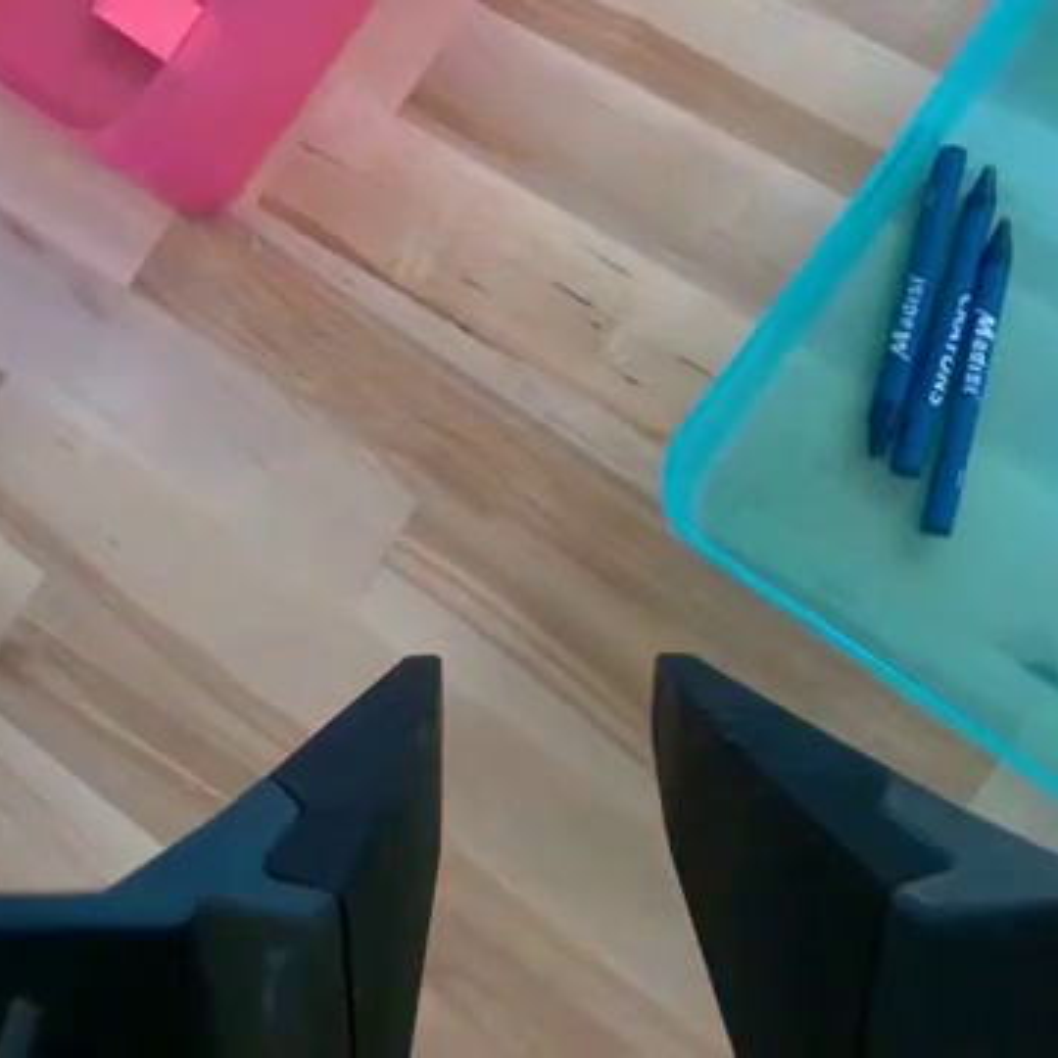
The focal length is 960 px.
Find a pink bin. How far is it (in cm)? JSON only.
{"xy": [171, 77], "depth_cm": 23.8}
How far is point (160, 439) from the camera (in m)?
0.30
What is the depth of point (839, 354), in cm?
26.8
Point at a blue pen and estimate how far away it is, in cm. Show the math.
Position in the image: (950, 163)
Endpoints: (877, 457), (955, 147)
Size in pixels = √((955 − 877)² + (457 − 147)²) = 320 px
Real size ≈ 8.9 cm
Depth = focal length × real size ÷ size in pixels = 960 × 8.9 ÷ 320 = 26.7 cm
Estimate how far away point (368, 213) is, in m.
0.29
